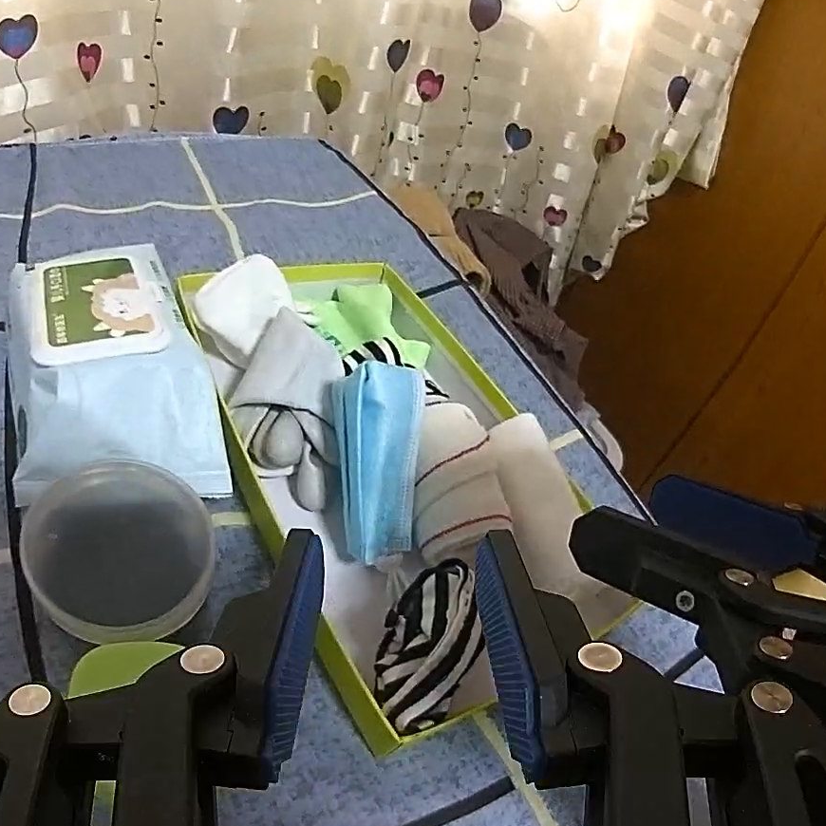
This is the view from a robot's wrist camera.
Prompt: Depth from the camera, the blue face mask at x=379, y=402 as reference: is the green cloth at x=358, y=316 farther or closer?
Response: farther

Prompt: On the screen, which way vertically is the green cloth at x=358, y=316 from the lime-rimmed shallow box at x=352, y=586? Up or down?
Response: up

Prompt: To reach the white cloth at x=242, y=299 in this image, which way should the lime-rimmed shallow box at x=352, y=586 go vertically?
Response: up

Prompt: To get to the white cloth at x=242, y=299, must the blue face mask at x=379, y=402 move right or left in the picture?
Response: left

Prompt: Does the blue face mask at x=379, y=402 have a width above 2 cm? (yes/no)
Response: yes

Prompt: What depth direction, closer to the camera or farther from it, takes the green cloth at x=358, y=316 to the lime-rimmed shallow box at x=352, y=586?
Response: closer

